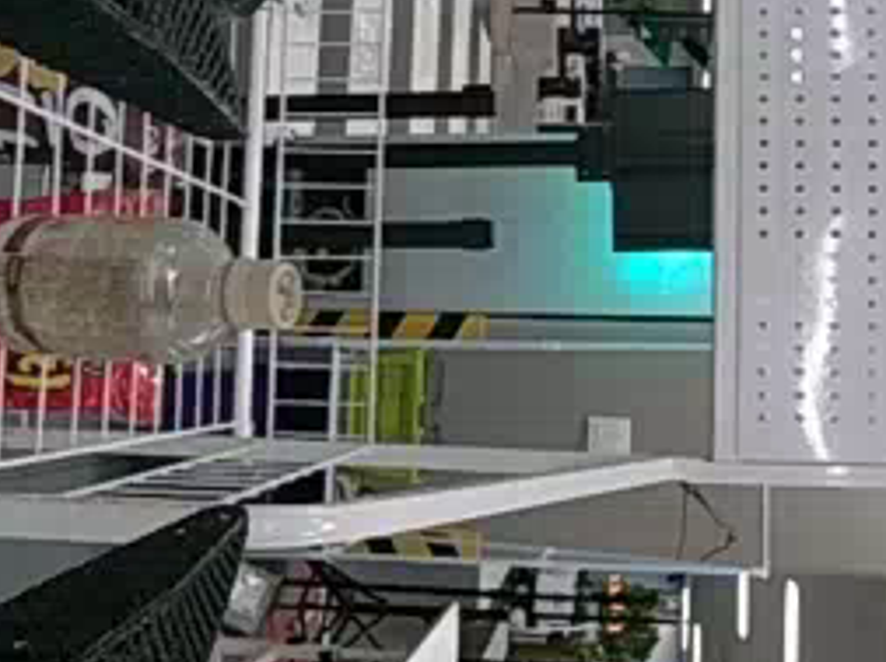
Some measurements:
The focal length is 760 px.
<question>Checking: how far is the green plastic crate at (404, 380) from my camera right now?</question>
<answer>~1880 millimetres</answer>
